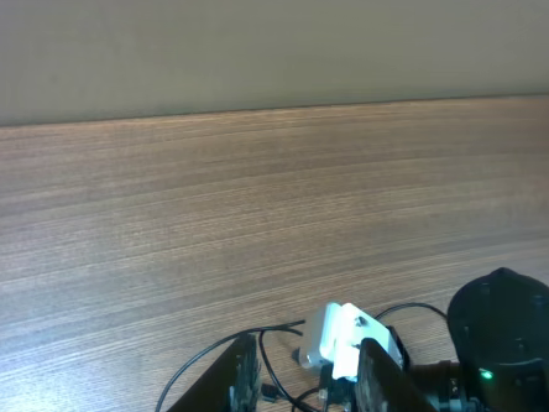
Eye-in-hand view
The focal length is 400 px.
Can you tell how far the surface at 542,244 is from the camera, in centimetres?
Answer: The camera is 48.1cm from the surface at 542,244.
Of the surface at 477,84 and the surface at 270,38, is the latter farther from the camera?
Answer: no
Estimate the real-world distance between the surface at 477,84 and the surface at 542,244. [centimetres]
Answer: Just about 25.3cm.
Work out how far the surface at 327,47 is from the camera's viewpoint. [centimetres]
Answer: 47.4cm or so.
Could you work out the distance between the surface at 365,163 and the surface at 188,225, in centimetres?
Answer: Roughly 23.3cm in a straight line.
Let me check the distance from the surface at 270,38 to the surface at 521,162. [centimetres]
Answer: About 38.4cm apart.
